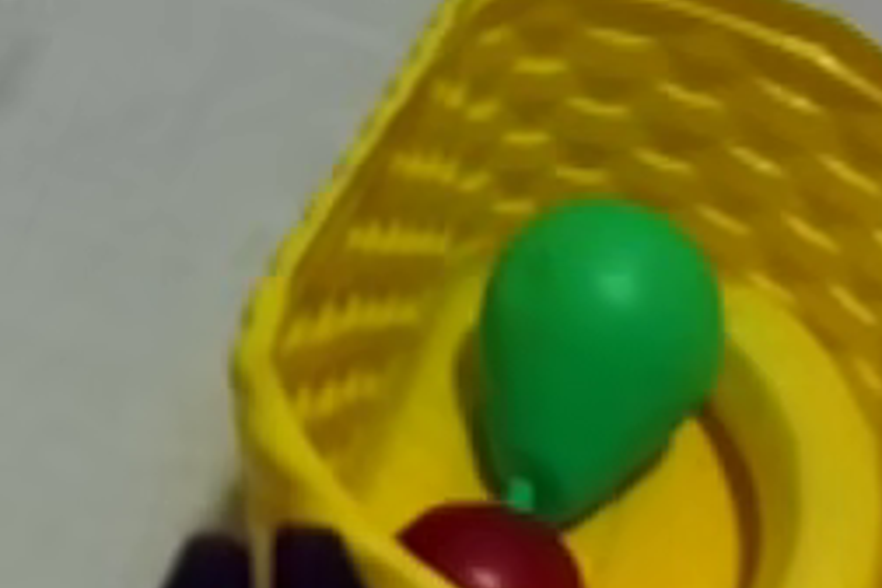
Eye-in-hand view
Question: distance from camera to the green fruit?
[a] 0.61 meters
[b] 0.31 meters
Answer: b

Question: How wide does the hand have to open to take the green fruit?
[a] 0.03 meters
[b] 0.06 meters
Answer: b

Question: If I'm looking through this camera, how far away is the yellow basket?
[a] 0.23 meters
[b] 0.35 meters
Answer: b

